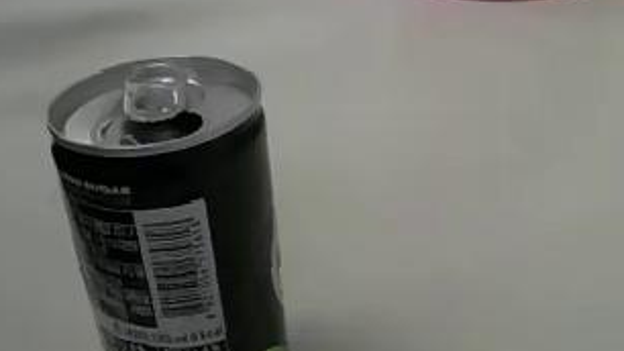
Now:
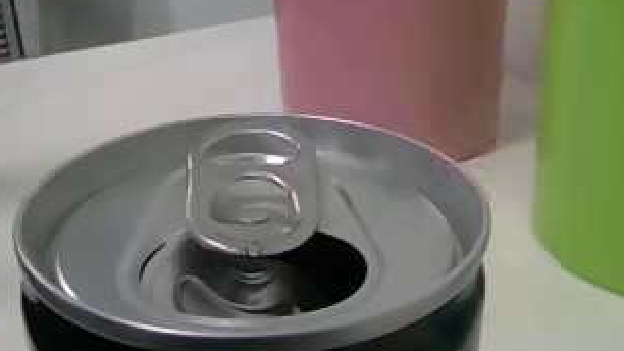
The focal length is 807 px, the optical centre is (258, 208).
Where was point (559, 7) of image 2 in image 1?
out of view
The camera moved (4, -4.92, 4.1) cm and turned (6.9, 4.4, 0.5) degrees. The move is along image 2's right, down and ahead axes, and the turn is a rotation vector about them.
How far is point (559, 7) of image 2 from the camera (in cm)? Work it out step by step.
In image 1: out of view, so can't triangulate
Depth by eye ~ 35.9 cm
